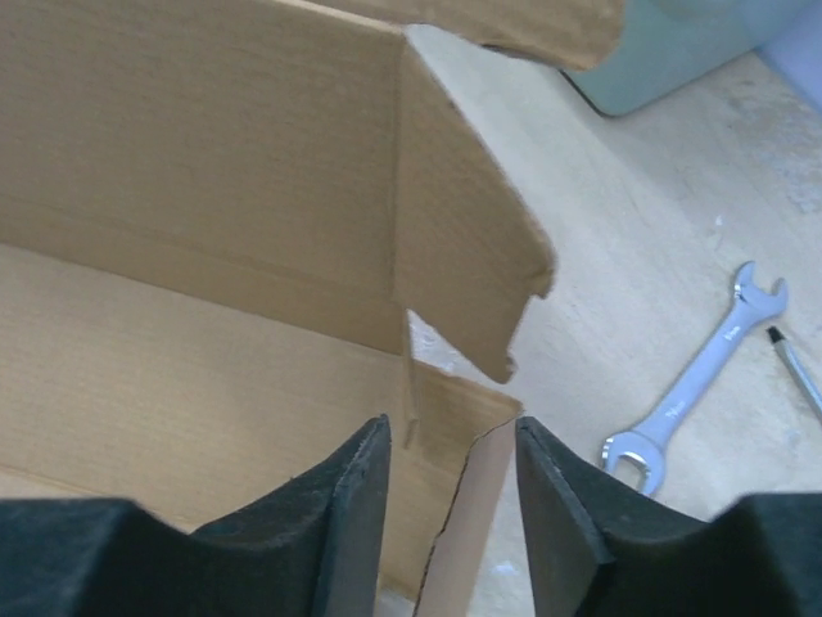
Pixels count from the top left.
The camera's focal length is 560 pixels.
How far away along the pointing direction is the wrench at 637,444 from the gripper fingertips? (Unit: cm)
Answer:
Around 6.1 centimetres.
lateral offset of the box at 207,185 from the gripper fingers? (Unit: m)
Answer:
Left: 0.071 metres.
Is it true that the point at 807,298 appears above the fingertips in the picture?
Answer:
Yes.
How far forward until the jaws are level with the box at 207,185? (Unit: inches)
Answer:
Around 2.1 inches.
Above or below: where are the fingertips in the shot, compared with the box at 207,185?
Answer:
Below.
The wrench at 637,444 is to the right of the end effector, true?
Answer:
Yes.
